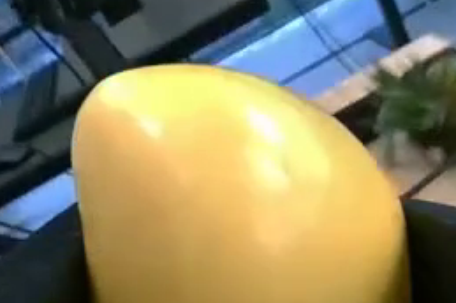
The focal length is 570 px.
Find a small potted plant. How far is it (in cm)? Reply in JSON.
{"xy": [441, 101], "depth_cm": 53.5}
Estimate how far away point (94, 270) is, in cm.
8.4
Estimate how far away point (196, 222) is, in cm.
7.7
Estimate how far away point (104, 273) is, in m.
0.08
